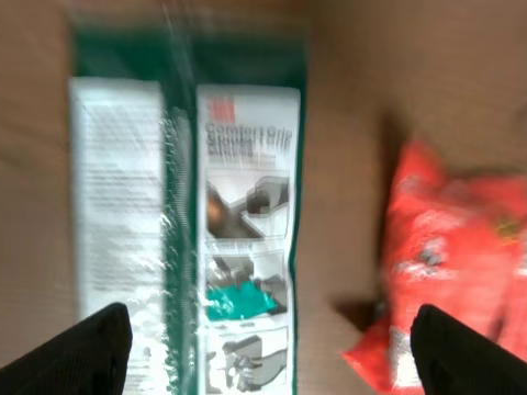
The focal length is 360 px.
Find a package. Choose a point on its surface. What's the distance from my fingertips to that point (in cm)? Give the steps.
Where the fingertips would meet: pixel (264, 324), depth ≈ 9.5 cm
Package: pixel (189, 86), depth ≈ 20.2 cm
Ahead = object depth − fingertip depth = 20.2 − 9.5 = 10.7 cm
Right of the fingertips ≈ -4.4 cm
Down from the fingertips ≈ -9.7 cm
Distance = √(ahead² + right² + down²) = √(10.7² + (-4.4)² + (-9.7)²) = 15.1 cm
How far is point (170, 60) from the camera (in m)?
0.203
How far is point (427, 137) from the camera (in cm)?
23.3
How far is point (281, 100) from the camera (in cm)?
21.2
